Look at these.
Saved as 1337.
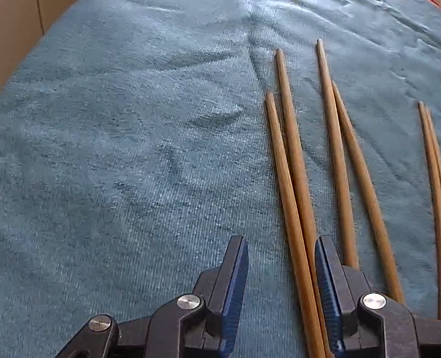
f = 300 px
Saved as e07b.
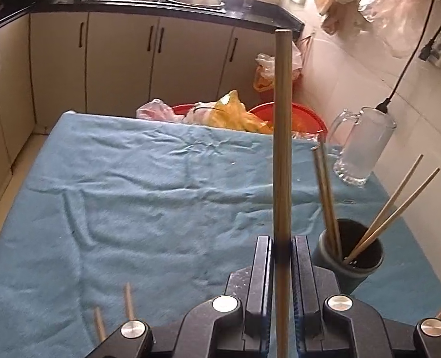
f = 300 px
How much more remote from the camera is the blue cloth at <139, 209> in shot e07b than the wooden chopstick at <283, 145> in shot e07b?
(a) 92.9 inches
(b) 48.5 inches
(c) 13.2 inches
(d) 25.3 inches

(c) 13.2 inches

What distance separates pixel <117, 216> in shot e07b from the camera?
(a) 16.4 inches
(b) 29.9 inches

(a) 16.4 inches

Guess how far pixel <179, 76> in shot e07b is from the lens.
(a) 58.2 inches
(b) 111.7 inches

(a) 58.2 inches

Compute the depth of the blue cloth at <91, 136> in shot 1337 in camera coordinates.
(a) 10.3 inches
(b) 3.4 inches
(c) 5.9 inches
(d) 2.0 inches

(c) 5.9 inches

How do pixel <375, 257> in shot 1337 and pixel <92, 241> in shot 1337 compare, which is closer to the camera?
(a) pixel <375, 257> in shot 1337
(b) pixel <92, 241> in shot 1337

(b) pixel <92, 241> in shot 1337

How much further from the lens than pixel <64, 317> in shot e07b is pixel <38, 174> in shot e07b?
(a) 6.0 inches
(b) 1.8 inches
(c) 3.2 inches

(a) 6.0 inches

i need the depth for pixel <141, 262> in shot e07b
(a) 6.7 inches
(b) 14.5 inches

(b) 14.5 inches

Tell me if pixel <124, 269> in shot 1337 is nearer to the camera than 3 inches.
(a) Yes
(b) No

(b) No

